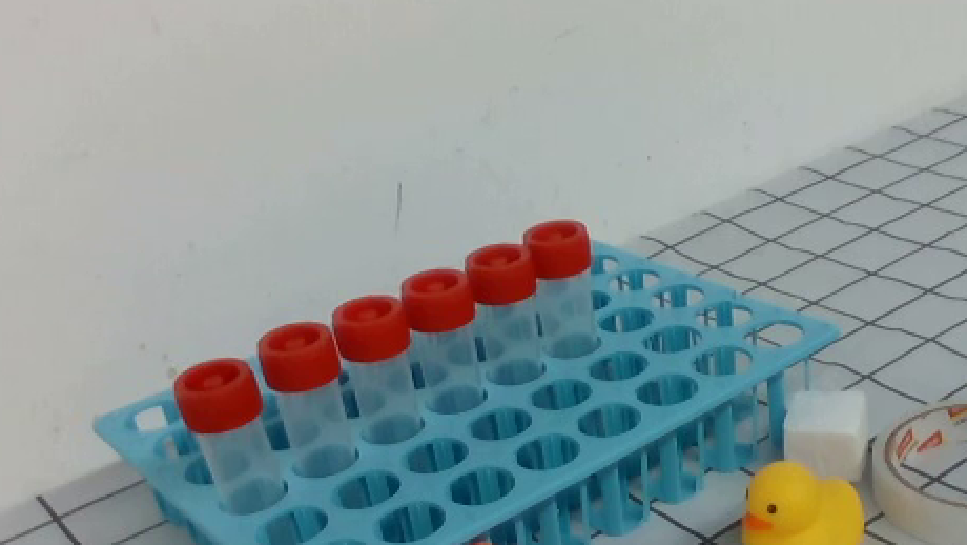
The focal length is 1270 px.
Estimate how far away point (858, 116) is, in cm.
91.5
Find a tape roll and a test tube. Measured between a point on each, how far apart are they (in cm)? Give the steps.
Tape roll: pixel (951, 525), depth: about 49.5 cm
Test tube: pixel (217, 390), depth: about 45.0 cm
Gap in the image plane: about 27.4 cm
Depth gap = 49.5 - 45.0 = 4.5 cm
Total distance = sqrt(gap in the image plane^2 + depth gap^2) = sqrt(27.4^2 + 4.5^2) = 27.8 cm
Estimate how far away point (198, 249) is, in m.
0.615
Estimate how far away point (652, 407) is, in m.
0.516
